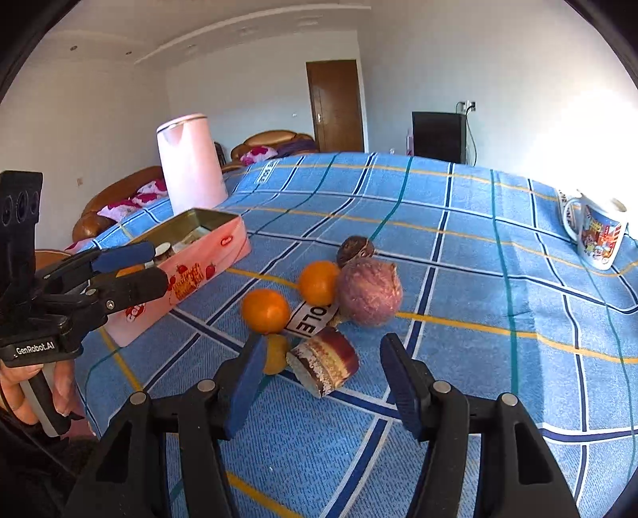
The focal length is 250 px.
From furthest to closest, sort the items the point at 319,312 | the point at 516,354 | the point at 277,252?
the point at 277,252
the point at 319,312
the point at 516,354

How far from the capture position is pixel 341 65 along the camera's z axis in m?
3.124

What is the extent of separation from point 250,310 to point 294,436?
0.093 metres

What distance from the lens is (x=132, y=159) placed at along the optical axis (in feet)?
7.980

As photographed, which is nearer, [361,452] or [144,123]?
[361,452]

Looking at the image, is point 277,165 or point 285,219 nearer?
point 285,219

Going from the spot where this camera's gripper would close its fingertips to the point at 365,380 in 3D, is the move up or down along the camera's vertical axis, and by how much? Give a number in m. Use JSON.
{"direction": "down", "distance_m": 0.029}

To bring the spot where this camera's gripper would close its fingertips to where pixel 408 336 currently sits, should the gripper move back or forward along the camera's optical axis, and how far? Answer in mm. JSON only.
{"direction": "forward", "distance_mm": 35}

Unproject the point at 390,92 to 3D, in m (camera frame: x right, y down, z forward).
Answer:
(0.874, -2.338, 2.419)

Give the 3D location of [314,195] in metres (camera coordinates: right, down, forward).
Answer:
(-0.013, -0.142, 0.426)

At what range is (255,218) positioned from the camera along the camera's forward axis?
372mm

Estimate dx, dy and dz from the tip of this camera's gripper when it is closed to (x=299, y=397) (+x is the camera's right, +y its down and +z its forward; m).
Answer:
(-0.015, 0.038, 0.006)

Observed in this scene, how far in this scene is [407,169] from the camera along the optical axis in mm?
390

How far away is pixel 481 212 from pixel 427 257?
6.72 inches

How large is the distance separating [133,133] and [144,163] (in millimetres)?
543

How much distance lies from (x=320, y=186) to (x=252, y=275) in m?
0.265

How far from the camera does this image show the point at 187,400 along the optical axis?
0.064 m

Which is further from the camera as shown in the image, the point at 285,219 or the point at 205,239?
the point at 285,219

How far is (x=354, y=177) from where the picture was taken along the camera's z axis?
0.422 metres

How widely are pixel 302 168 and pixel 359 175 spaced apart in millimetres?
134

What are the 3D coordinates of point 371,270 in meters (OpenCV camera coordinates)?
(0.032, -0.003, 0.156)

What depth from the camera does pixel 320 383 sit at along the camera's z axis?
119 mm

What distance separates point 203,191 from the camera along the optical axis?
0.455 m

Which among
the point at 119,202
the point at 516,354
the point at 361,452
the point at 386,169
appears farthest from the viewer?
the point at 119,202

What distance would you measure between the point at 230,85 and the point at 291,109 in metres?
1.231

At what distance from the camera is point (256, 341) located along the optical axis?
0.105 metres

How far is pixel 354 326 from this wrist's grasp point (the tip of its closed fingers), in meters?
0.055
